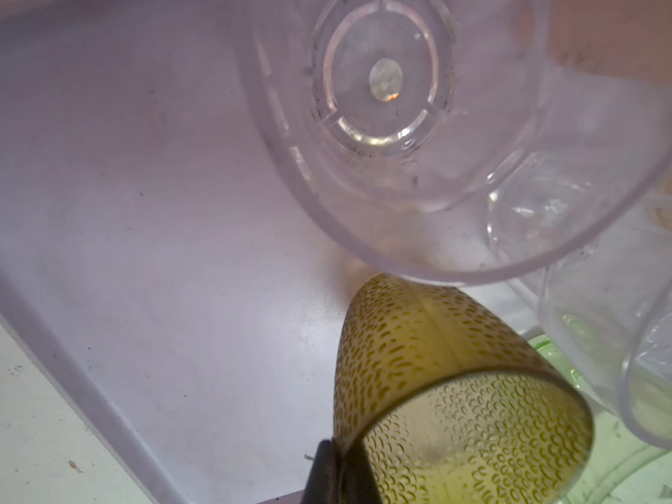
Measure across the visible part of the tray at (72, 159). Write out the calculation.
Physical size: about 14.3 cm
Edges: (21, 343), (260, 140)
Size in pixels = sqrt((260 - 21)^2 + (343 - 140)^2) = 314 px
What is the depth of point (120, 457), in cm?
18.5
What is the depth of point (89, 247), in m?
0.140
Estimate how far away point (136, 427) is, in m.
0.184
